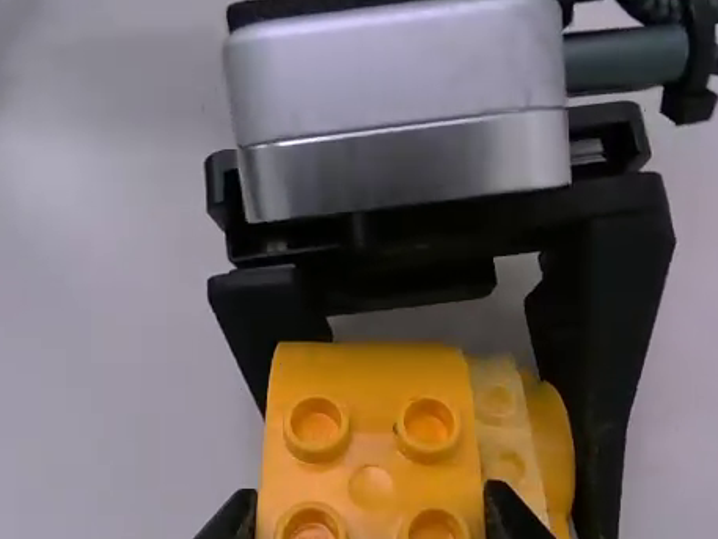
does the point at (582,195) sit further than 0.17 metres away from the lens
No
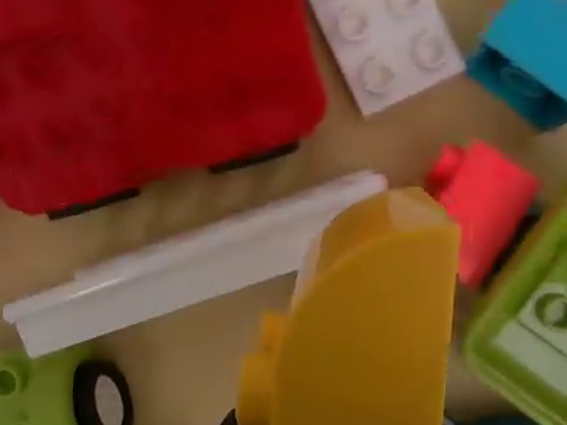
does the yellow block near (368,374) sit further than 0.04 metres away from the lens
Yes
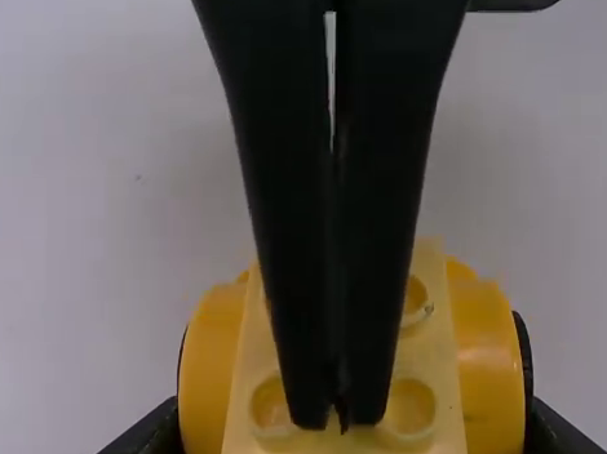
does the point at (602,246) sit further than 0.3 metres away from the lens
No
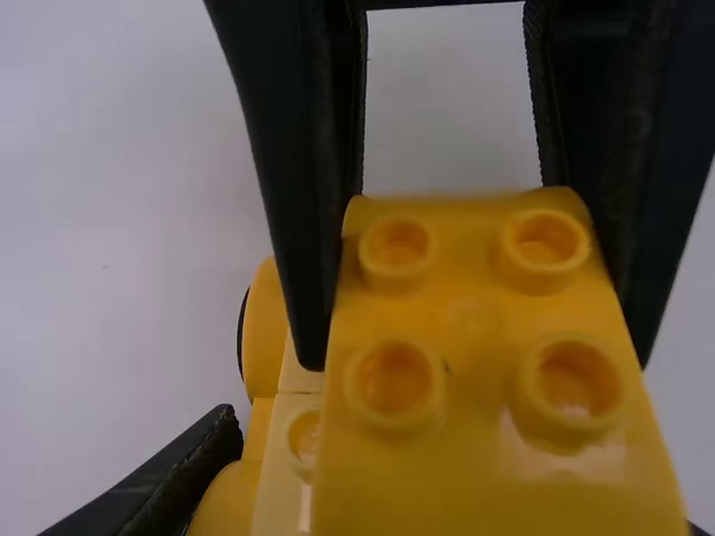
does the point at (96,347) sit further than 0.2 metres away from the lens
No
